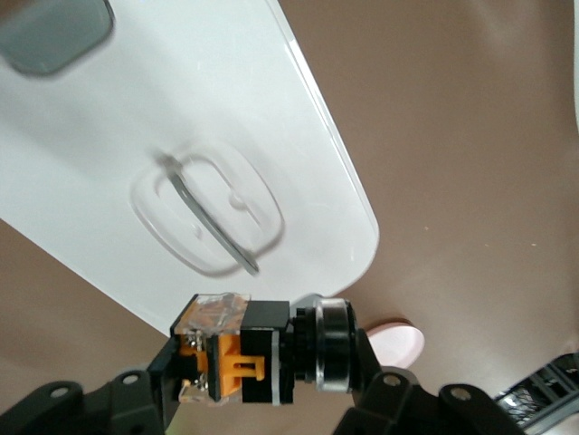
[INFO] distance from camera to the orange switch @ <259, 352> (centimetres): 13
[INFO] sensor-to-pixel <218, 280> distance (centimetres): 32
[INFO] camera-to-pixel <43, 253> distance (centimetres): 42
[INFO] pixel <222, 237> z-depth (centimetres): 30
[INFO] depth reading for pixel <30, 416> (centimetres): 9
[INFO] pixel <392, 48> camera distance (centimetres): 41
